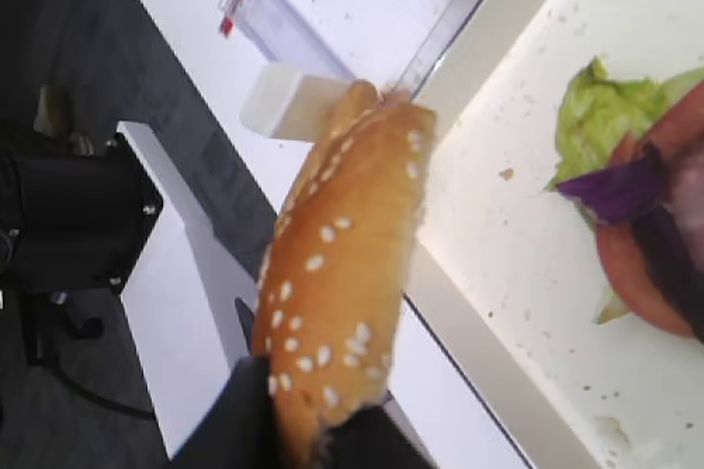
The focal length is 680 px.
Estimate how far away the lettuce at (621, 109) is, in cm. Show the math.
True span ≈ 2.9 cm
Opposite edges: (585, 67), (642, 134)
Span in the image = √((642 - 585)² + (134 - 67)²) = 88 px
Distance from the camera = focal length · true span / span in the image = 680 · 2.9 / 88 = 22.4 cm
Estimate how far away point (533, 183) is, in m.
0.282
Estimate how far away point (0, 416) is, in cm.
255.2
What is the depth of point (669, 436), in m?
0.242
